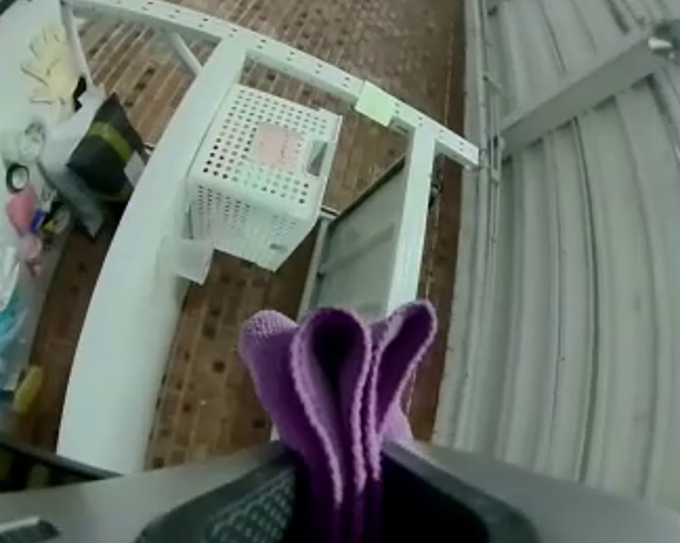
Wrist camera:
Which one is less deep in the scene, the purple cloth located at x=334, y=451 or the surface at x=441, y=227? The purple cloth located at x=334, y=451
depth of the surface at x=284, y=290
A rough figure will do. 1.1 m
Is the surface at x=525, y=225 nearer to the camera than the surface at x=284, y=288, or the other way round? The surface at x=284, y=288
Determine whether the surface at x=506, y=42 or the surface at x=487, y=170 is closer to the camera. The surface at x=487, y=170
